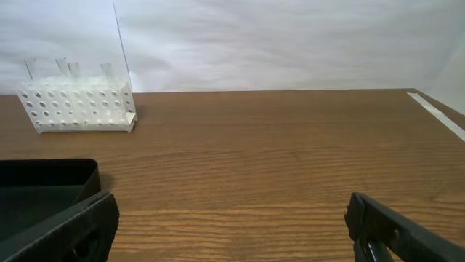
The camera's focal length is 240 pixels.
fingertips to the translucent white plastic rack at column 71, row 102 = 0.435 m
